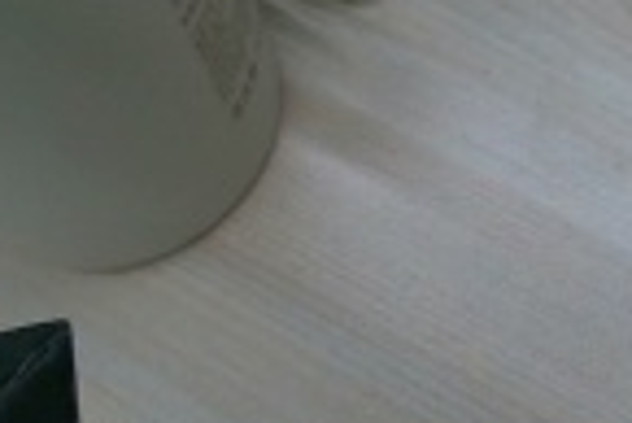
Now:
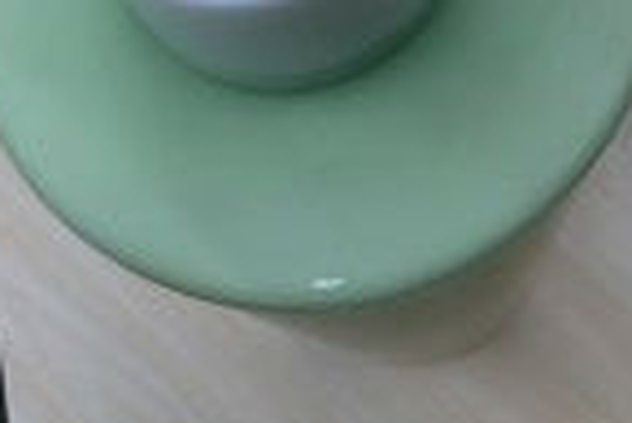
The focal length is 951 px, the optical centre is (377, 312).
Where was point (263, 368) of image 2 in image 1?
hidden
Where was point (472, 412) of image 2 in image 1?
[321, 364]
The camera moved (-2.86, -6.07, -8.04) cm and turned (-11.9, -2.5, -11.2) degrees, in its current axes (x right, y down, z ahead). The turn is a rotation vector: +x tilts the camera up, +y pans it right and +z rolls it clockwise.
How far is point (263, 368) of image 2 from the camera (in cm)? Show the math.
In image 1: hidden, so can't triangulate
Depth ~ 28.4 cm
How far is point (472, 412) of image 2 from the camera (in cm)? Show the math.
In image 1: (321, 364)
Lens distortion: small
Without the rotation = (321, 364) rotated by (11.9, 2.5, 11.2) degrees = (372, 159)
Disparity in y = 159 - 412 = -253 px
Pixels from centre = 159 - 312 = -153 px
Depth = (focal length * move down - pixels from centre * move ahead) / disparity = (951 * (-6.07) - (-153) * (-8.04)) / (-253) = (-5772.57 - 1230.12) / (-253) = -7002.69 / (-253) = 27.7 cm
